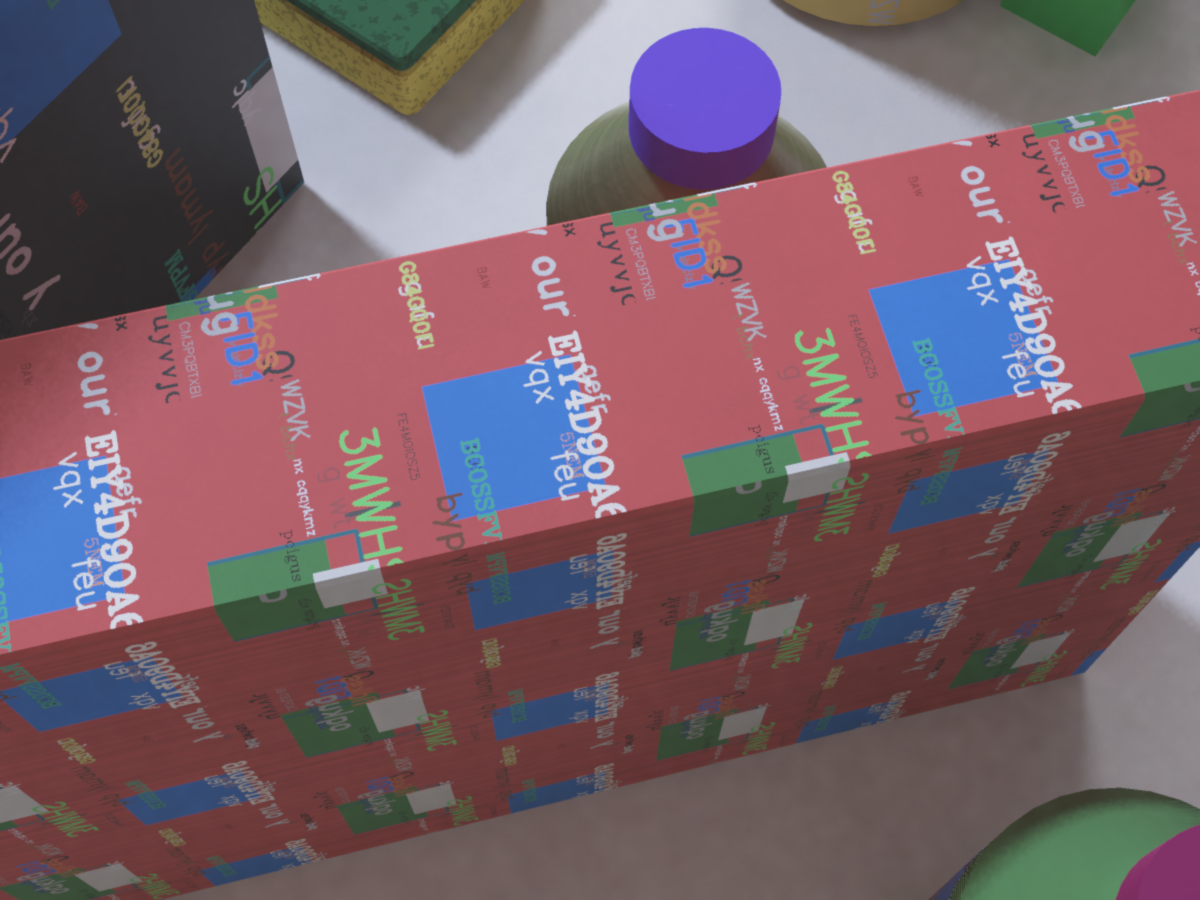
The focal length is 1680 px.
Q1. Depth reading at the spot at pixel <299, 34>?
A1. Approx. 19.9 inches.

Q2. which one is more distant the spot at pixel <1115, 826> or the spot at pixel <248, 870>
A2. The spot at pixel <248, 870>.

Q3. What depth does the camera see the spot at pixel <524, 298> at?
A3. Approx. 10.7 inches.

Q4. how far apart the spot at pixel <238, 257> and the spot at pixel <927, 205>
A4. Approx. 10.2 inches.

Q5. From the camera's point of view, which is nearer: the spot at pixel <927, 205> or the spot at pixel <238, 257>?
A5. The spot at pixel <927, 205>.

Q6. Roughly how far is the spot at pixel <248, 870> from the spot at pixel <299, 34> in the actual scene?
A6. Approx. 9.8 inches.

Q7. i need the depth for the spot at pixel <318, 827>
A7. Approx. 15.1 inches.

